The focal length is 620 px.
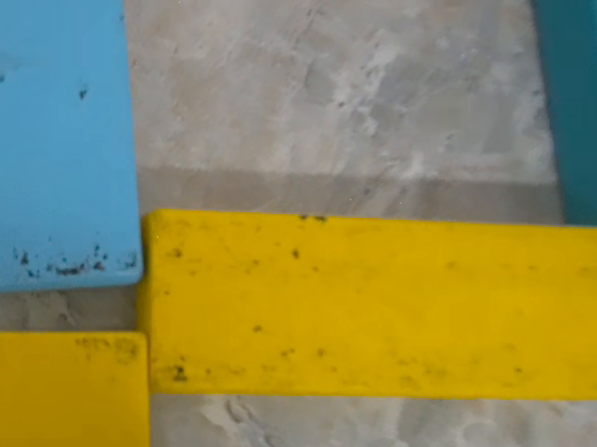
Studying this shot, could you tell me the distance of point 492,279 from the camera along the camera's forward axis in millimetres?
132

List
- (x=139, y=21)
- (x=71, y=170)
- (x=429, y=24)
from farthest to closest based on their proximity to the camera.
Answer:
1. (x=429, y=24)
2. (x=139, y=21)
3. (x=71, y=170)

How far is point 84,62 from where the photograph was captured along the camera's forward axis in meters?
0.105

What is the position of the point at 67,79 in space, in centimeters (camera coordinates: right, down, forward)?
(-3.9, -2.4, 10.3)

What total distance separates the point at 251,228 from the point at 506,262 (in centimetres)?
4.8

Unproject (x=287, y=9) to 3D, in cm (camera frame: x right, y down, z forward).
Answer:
(-0.3, -4.2, 13.8)

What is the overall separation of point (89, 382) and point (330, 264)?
4.7 centimetres

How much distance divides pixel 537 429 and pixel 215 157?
8.2 centimetres

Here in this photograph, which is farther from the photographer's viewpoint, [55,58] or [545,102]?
[545,102]

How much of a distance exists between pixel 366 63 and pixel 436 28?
0.71 inches

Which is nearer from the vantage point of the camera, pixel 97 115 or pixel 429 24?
pixel 97 115

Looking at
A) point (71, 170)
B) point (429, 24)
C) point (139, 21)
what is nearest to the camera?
point (71, 170)

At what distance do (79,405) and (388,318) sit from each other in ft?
0.185

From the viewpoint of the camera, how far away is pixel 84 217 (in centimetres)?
10.2

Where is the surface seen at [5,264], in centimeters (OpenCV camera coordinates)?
(-4.8, 0.7, 9.5)

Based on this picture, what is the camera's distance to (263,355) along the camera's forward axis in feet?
0.370

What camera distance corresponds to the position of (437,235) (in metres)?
0.129

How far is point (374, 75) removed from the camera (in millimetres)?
145

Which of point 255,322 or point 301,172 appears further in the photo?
point 301,172

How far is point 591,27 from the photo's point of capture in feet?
0.491

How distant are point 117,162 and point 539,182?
93 mm

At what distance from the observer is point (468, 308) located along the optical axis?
129 millimetres

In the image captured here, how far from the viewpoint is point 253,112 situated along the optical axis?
0.435 feet
